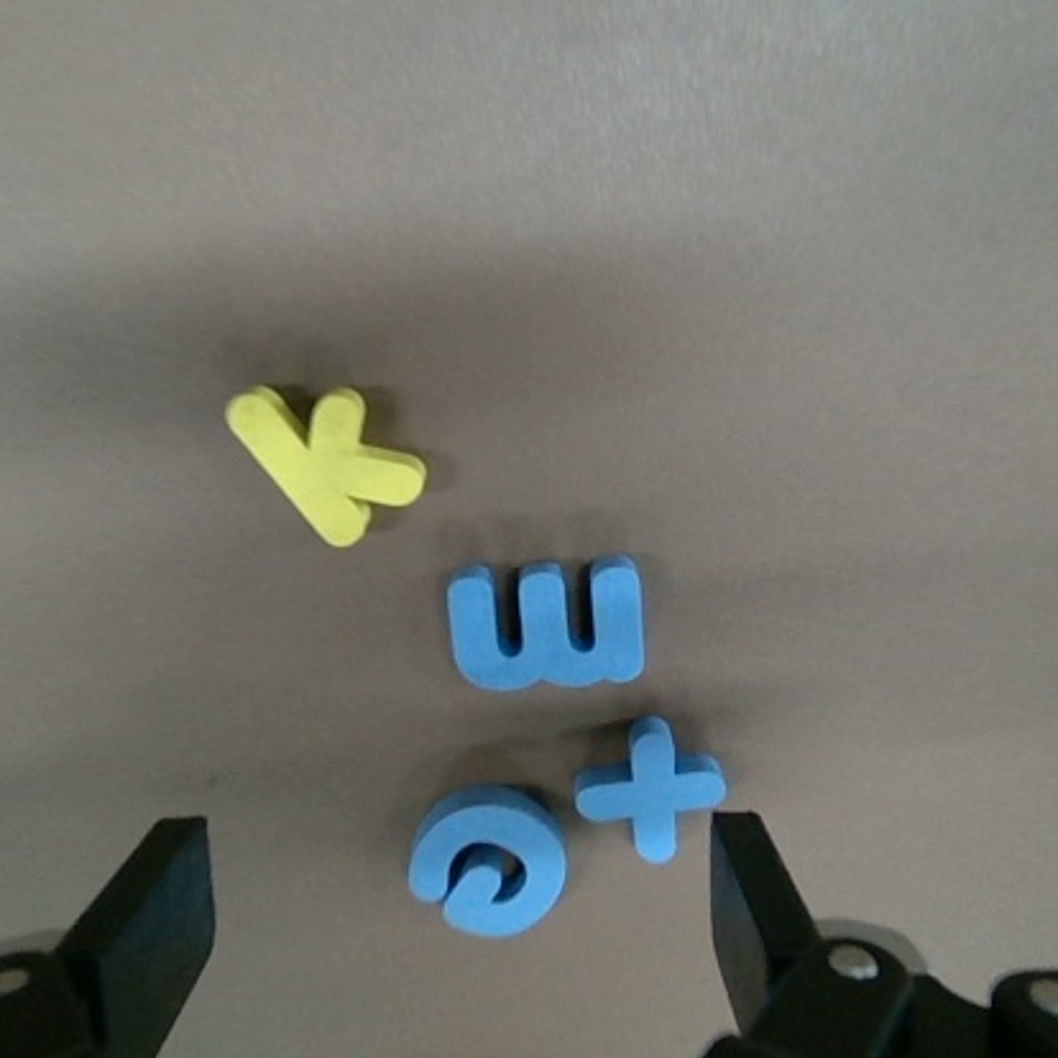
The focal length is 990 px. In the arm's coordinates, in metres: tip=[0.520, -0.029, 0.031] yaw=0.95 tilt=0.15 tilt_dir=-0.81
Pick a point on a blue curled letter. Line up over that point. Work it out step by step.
Blue curled letter: pixel (486, 854)
Spot straight below the gripper: (474, 733)
Error right in the picture ~ 0.001 m
Error up in the picture ~ -0.026 m
Picture right, in the arm's axes = (cos(yaw), sin(yaw)) = (cos(0.95), sin(0.95)) = (0.582, 0.813)
Picture up, in the arm's axes = (-sin(yaw), cos(yaw)) = (-0.813, 0.582)
Move = error right * picture right + error up * picture up = 0.001 * (0.582, 0.813) + (-0.026) * (-0.813, 0.582) = (0.022, -0.014) m
Target = tip + move = (0.520, -0.029) + (0.022, -0.014) = (0.542, -0.043) m
Length of the move = sqrt(0.022**2 + (-0.014)**2) = 0.026 m
Lined up before moving (within 0.02 m)? 0.026 >= 0.02, so no
